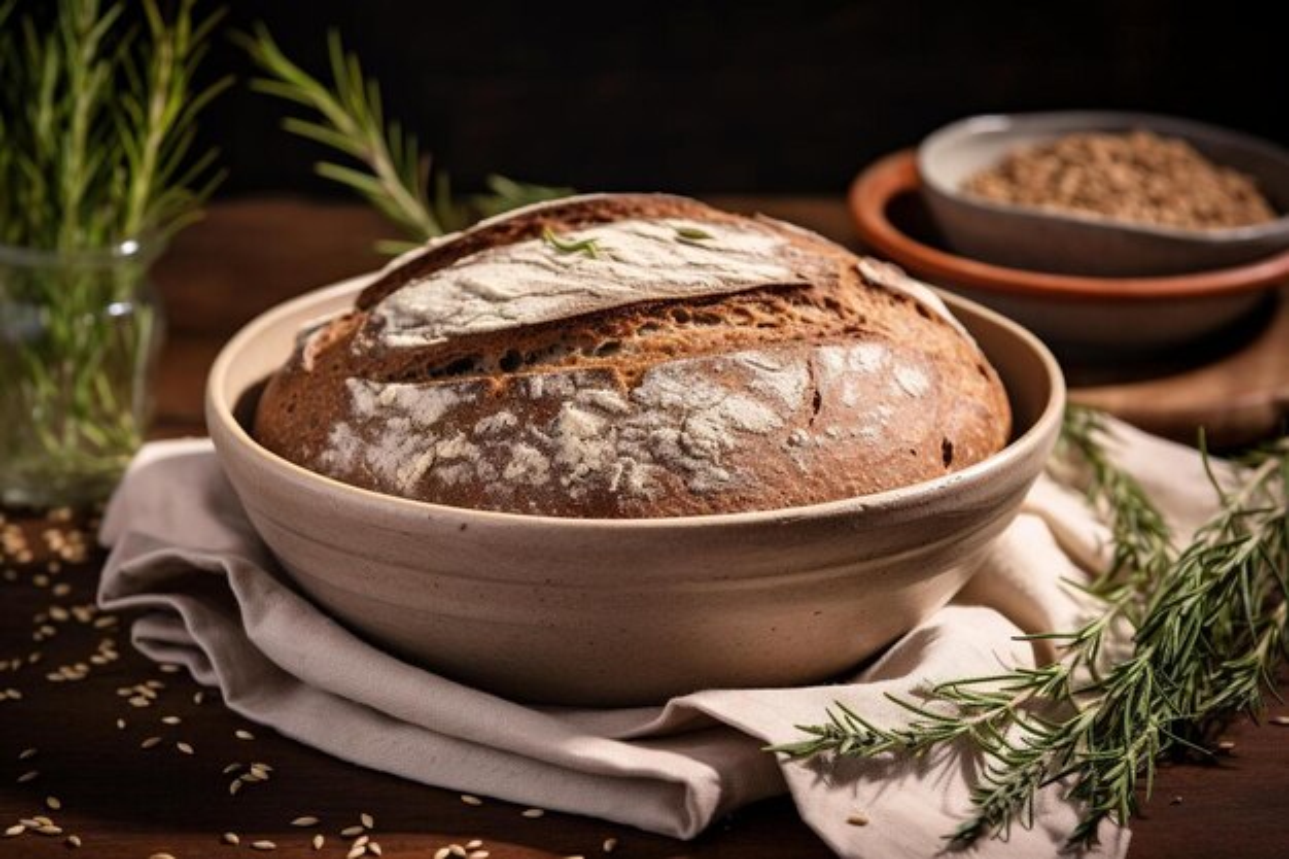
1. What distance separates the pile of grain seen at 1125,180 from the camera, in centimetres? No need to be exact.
118 centimetres.
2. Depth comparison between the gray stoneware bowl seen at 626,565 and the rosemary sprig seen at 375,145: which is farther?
The rosemary sprig.
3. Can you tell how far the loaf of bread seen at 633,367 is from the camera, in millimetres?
803 millimetres.
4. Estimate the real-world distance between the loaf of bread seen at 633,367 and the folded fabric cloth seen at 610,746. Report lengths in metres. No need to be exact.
0.12 metres.
